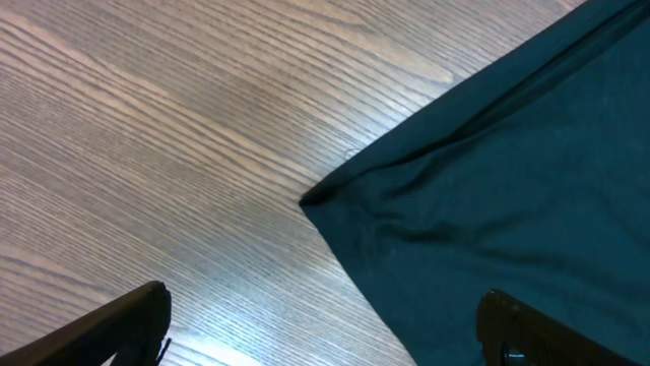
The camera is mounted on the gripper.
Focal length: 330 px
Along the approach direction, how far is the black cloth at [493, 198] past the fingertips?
~16.7 centimeters.

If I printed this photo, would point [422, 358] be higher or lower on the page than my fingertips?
Lower.

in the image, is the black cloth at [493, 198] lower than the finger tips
No.

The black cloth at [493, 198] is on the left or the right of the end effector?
Right.

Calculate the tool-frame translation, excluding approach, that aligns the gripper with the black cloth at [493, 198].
Right by 13.8 centimeters / down by 5.8 centimeters.

